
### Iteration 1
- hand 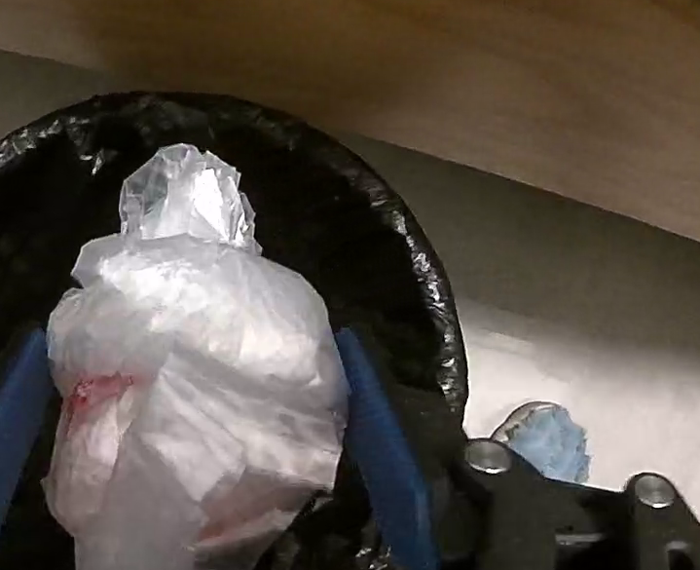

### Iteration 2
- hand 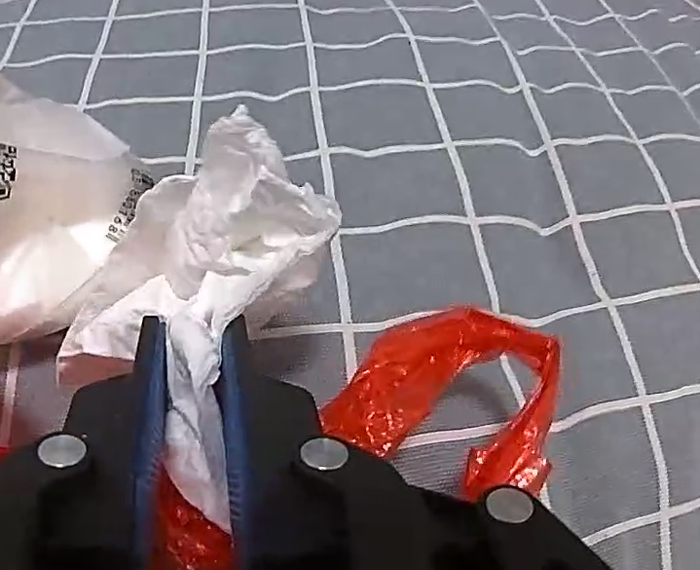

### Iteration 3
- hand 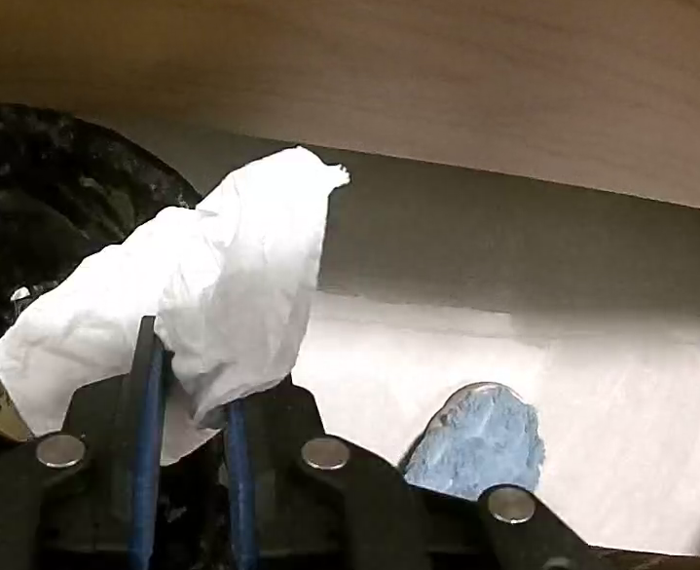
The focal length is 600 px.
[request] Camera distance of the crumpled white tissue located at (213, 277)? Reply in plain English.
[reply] 0.100 m.
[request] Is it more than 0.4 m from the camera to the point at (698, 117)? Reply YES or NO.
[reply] NO
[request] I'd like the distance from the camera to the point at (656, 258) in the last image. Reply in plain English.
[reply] Maybe 0.572 m.
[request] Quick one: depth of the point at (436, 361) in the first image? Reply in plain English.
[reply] 0.265 m from the camera.
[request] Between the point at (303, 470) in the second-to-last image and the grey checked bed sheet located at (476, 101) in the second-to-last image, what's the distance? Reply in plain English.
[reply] Somewhere around 0.201 m.
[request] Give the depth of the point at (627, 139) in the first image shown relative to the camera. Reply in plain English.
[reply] Looks like 0.209 m.
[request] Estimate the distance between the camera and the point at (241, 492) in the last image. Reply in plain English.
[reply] Roughly 0.079 m.
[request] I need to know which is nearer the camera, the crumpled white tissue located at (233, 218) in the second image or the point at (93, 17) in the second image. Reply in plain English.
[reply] The nearer one is the crumpled white tissue located at (233, 218) in the second image.
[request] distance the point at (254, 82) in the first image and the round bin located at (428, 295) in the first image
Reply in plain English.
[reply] It's about 0.116 m.
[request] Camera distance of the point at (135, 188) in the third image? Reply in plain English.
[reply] Estimated at 0.240 m.
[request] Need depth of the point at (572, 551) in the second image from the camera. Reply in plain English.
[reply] That's 0.070 m.
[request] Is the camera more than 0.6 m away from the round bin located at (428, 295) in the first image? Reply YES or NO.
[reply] NO
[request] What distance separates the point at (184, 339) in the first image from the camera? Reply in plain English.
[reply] Maybe 0.093 m.
